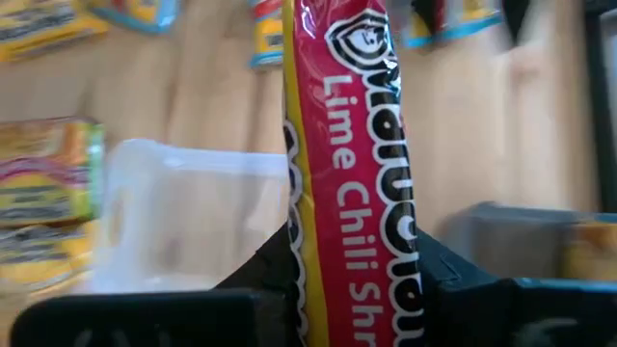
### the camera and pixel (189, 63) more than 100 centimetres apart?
no

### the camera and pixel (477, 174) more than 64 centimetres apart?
no

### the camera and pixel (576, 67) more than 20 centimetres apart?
yes

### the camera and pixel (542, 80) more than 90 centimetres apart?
no

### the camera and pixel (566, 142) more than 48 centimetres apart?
no

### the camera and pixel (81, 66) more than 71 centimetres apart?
no

